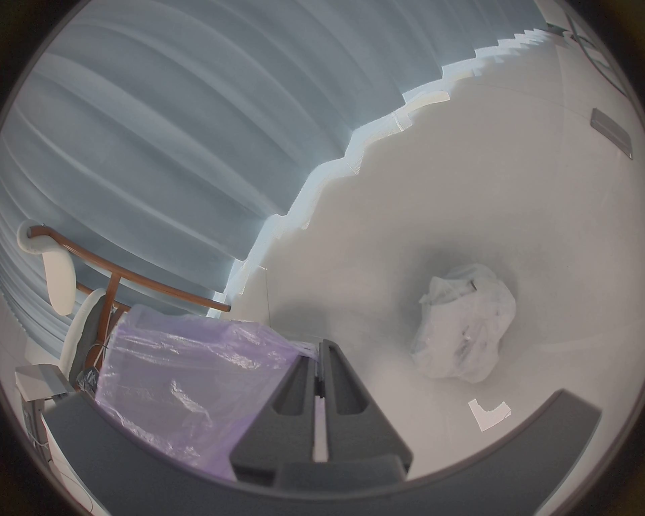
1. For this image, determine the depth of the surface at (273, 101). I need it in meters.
Approximately 0.300 m.
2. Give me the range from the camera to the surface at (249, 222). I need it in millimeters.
It's 516 mm away.
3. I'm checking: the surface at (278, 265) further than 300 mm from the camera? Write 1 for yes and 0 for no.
1
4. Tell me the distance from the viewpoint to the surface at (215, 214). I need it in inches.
It's roughly 17.3 in from the lens.
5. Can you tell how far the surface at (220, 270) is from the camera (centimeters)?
The depth is 56.4 cm.
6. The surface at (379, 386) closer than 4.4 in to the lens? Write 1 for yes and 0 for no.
0
